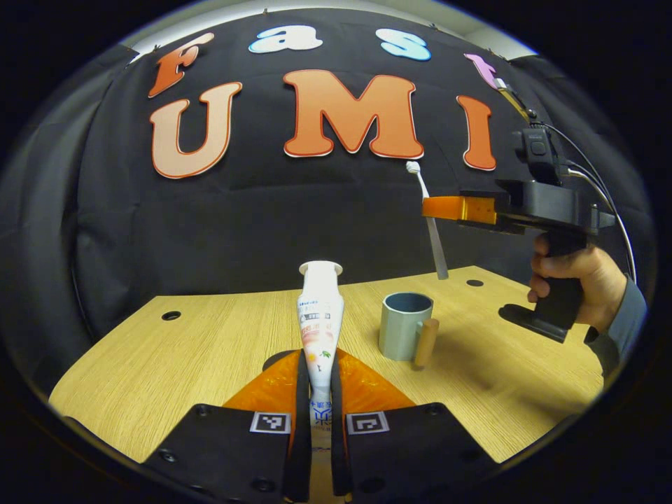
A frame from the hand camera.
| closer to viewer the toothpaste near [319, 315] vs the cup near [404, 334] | toothpaste |
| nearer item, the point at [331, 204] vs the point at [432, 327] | point at [432, 327] |
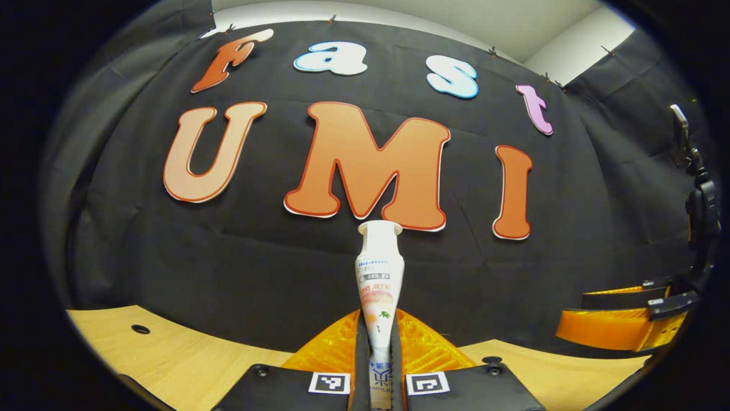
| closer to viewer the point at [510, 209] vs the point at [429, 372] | point at [429, 372] |
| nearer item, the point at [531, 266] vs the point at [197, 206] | point at [197, 206] |
